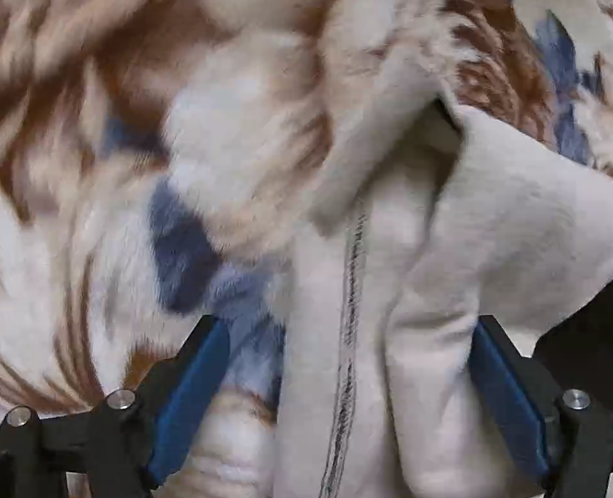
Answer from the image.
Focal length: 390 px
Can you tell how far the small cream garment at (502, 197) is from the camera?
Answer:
From the lens, the small cream garment at (502, 197) is about 9.8 cm away.
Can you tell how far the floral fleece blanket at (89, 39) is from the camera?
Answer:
From the lens, the floral fleece blanket at (89, 39) is about 10.0 cm away.
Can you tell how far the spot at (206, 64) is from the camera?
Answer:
From the lens, the spot at (206, 64) is about 11.1 cm away.
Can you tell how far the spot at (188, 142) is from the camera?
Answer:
From the lens, the spot at (188, 142) is about 11.0 cm away.
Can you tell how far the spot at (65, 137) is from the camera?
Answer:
From the lens, the spot at (65, 137) is about 9.9 cm away.
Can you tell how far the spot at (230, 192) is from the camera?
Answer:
From the lens, the spot at (230, 192) is about 11.3 cm away.
